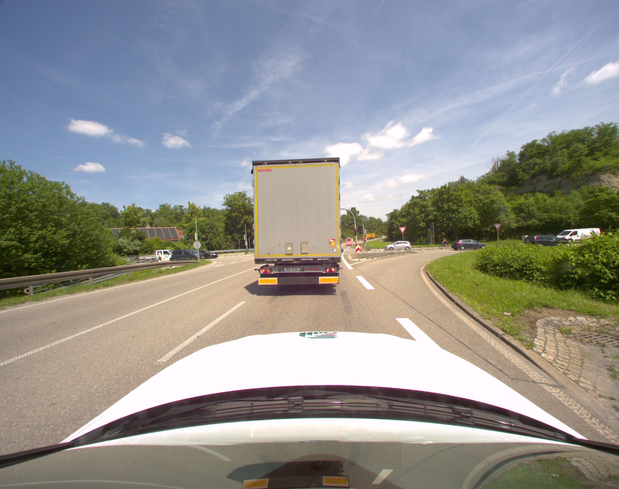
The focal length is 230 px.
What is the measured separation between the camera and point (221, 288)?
8481mm

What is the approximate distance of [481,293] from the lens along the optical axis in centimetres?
544

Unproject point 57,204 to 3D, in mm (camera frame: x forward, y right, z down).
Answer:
(14864, -15634, -2477)

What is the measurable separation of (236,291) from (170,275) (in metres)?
7.83

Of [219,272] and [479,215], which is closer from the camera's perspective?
[219,272]

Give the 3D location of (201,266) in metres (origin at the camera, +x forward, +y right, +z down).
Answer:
(19.37, -8.83, 1.73)

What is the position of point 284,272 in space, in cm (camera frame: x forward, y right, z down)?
(783, -82, 92)

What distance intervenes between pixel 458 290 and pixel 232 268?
45.9 feet

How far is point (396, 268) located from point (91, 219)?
830 inches

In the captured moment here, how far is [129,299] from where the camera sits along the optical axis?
7255 mm

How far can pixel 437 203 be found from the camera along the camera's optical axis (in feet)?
160

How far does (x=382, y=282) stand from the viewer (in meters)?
8.85

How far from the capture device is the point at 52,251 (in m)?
16.2

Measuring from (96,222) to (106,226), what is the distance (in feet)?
11.7

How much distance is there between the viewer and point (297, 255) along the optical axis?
6825 mm

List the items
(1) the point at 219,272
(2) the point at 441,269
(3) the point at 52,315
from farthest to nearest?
(1) the point at 219,272
(2) the point at 441,269
(3) the point at 52,315

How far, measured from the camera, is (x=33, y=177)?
17091 millimetres

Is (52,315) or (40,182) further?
(40,182)

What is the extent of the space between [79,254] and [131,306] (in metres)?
15.0

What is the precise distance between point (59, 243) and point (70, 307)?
12313 mm

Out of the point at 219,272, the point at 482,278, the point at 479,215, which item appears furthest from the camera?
the point at 479,215

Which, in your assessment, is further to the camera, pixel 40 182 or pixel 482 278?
pixel 40 182

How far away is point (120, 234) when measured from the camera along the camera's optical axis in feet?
164
